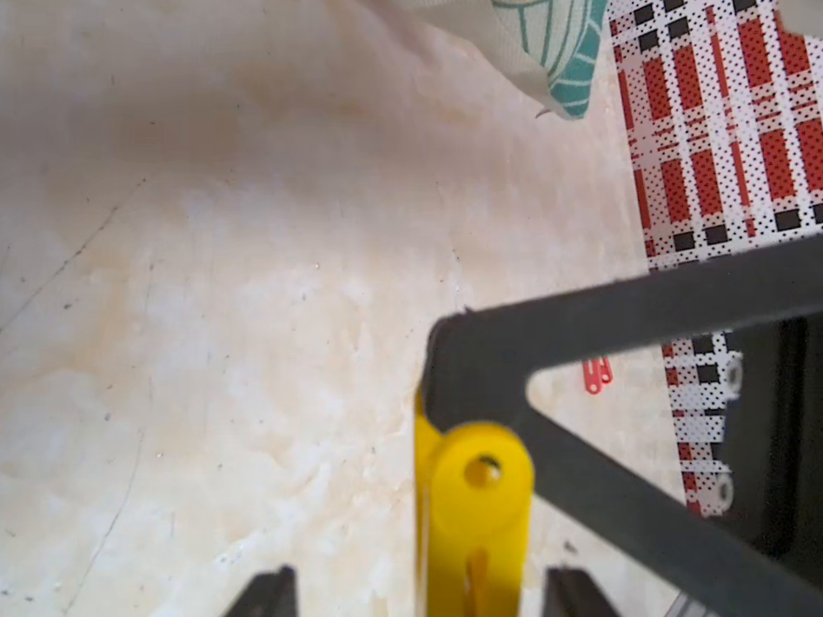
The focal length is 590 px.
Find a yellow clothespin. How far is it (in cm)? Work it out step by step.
Pixel: (474, 474)
Endpoints: (417, 593), (519, 592)
Size in the image = √((519 − 417)² + (593 − 592)²) = 102 px
Physical size ≈ 1.3 cm
Depth = focal length × physical size / size in the image = 590 × 1.3 / 102 = 7.5 cm
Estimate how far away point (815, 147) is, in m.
0.59
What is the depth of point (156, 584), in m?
0.18
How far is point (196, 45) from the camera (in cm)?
22.4
